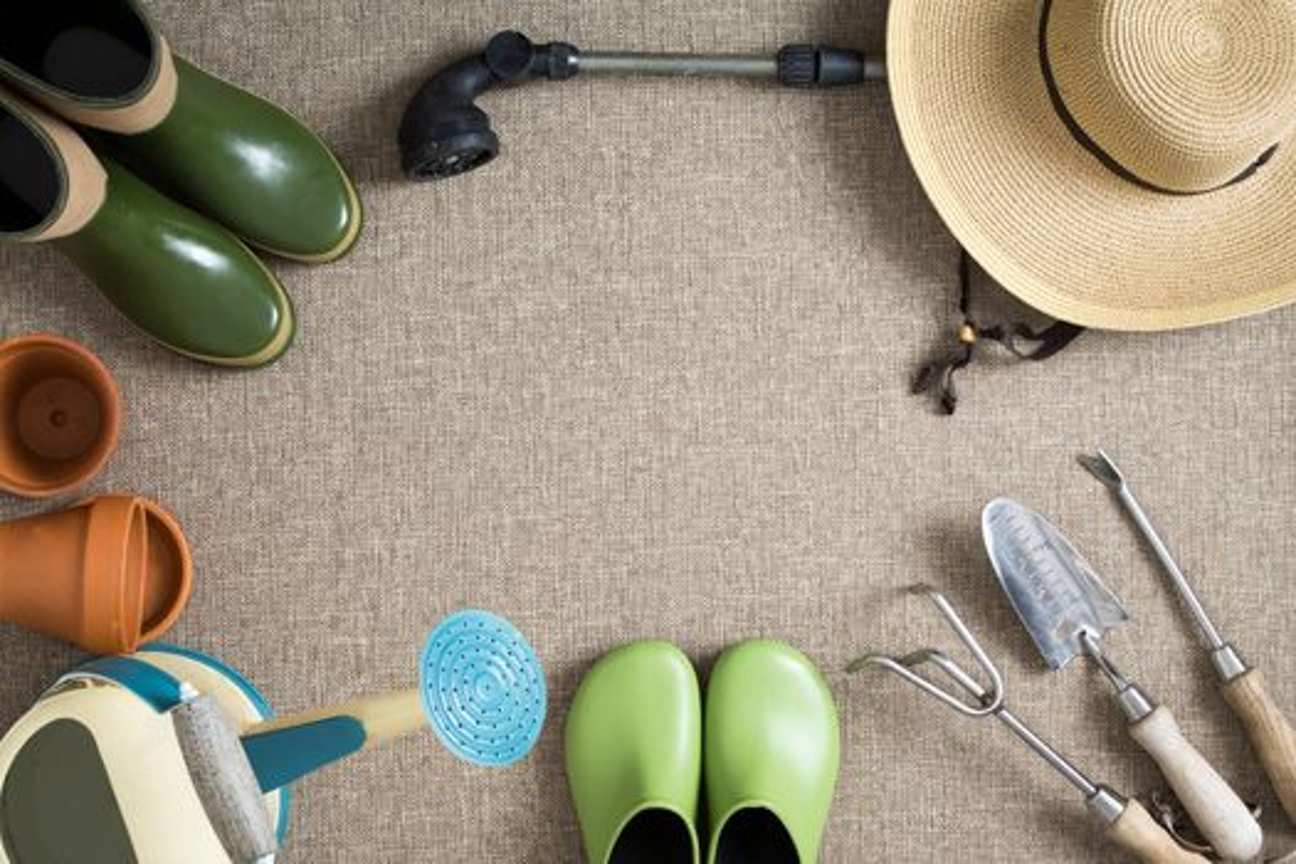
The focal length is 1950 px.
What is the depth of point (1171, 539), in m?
1.533
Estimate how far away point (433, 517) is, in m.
1.532
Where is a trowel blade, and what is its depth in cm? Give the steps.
Location: (1047, 581)
Edges: (991, 502), (1097, 638)
Apparent size = sqrt((1097 - 991)^2 + (638 - 502)^2) = 172 px
Actual size ≈ 13.2 cm
Depth = focal length * actual size / apparent size = 1950 * 13.2 / 172 = 149.7 cm
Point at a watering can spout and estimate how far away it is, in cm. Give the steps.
Location: (327, 736)
Edges: (250, 761), (420, 704)
Apparent size = sqrt((420 - 250)^2 + (761 - 704)^2) = 179 px
Actual size ≈ 12.1 cm
Depth = focal length * actual size / apparent size = 1950 * 12.1 / 179 = 131.8 cm
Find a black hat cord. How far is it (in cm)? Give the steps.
Location: (978, 334)
Edges: (914, 378), (1075, 324)
Apparent size = sqrt((1075 - 914)^2 + (378 - 324)^2) = 170 px
Actual size ≈ 13.1 cm
Depth = focal length * actual size / apparent size = 1950 * 13.1 / 170 = 150.3 cm
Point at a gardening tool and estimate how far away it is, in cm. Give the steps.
Location: (524, 60)
Edges: (401, 124), (880, 60)
Apparent size = sqrt((880 - 401)^2 + (124 - 60)^2) = 483 px
Actual size ≈ 36.6 cm
Depth = focal length * actual size / apparent size = 1950 * 36.6 / 483 = 147.8 cm
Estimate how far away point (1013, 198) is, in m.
1.444
